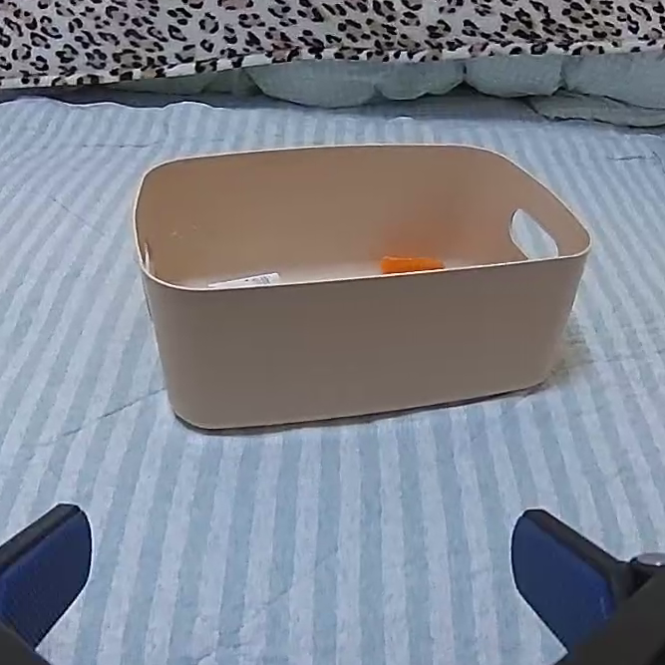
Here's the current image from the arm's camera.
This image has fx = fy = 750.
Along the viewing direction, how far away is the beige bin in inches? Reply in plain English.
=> Maybe 17 inches.
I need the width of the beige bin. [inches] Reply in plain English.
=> roughly 11 inches
